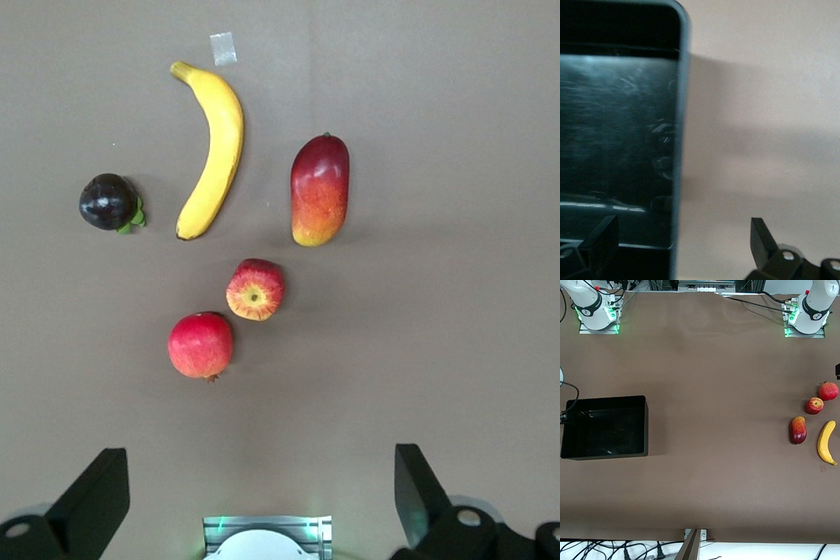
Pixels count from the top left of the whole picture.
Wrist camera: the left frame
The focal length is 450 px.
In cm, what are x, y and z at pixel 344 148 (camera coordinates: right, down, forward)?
(6.9, -13.9, 47.9)

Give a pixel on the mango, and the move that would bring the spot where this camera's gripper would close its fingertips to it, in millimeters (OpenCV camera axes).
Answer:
(320,189), offset (48, -158, 308)

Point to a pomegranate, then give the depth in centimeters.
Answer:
[200, 345], 53.1 centimeters

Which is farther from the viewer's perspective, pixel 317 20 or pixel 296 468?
pixel 296 468

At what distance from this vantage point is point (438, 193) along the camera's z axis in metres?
0.520

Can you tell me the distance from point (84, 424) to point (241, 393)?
9.36 inches

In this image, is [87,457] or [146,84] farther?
[87,457]

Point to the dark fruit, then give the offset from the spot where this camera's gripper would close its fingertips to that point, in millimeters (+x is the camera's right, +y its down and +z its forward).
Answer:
(109,202), offset (-181, -149, 334)

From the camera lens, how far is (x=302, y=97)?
19.58 inches

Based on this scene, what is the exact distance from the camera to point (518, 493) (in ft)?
2.131

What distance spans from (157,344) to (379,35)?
457mm

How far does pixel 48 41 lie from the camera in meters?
0.496

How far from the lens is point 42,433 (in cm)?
66.6

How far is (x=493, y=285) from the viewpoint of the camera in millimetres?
551

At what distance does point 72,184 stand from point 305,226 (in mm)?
284

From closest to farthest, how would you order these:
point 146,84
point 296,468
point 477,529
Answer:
point 477,529 → point 146,84 → point 296,468

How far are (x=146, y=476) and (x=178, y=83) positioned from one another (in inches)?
21.68

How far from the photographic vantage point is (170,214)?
1.801 feet

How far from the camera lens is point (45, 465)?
2.244 feet

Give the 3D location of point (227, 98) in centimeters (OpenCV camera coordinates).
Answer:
(-5.5, -19.2, 48.0)
